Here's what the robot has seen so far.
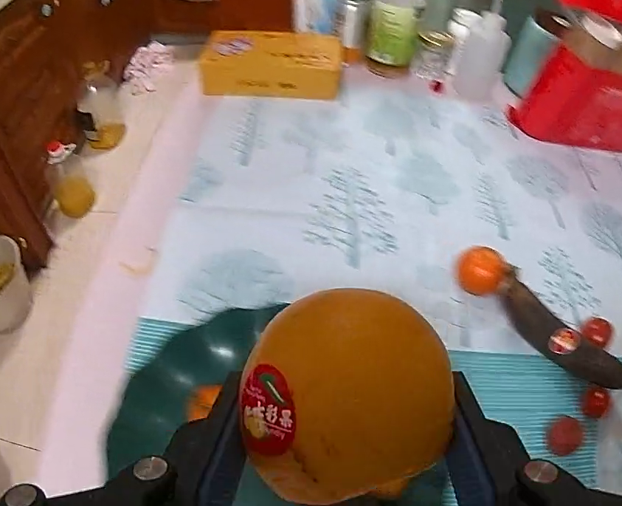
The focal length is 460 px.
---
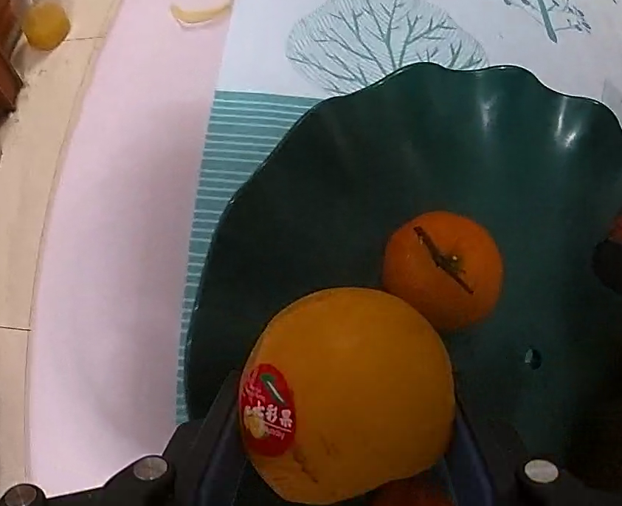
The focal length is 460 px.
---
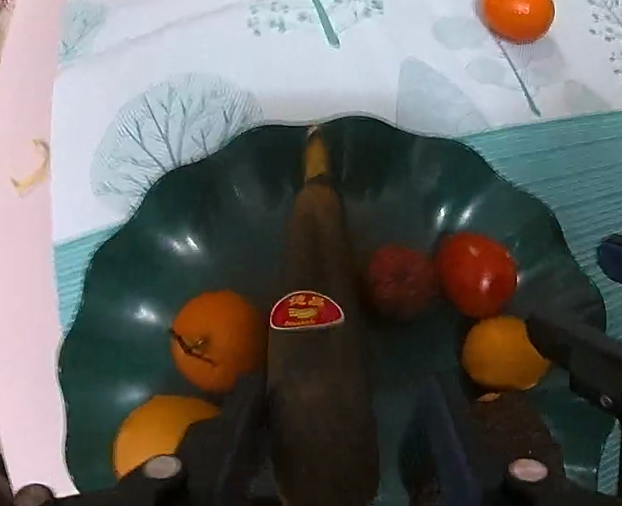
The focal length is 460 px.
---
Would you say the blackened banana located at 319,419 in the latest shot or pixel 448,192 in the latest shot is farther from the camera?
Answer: Pixel 448,192 in the latest shot.
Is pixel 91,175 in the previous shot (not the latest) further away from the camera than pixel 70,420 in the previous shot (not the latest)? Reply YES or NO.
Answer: YES.
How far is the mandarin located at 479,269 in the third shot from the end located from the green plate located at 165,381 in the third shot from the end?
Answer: About 27.3 cm.
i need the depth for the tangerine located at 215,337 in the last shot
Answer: About 16.3 cm.
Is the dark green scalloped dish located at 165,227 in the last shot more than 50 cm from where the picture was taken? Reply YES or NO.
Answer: NO.
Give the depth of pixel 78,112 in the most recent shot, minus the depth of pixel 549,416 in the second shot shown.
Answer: 9.5 cm.
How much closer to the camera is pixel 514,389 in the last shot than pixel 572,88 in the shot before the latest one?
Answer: 4.7 cm.
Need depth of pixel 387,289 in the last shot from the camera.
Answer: About 17.2 cm.
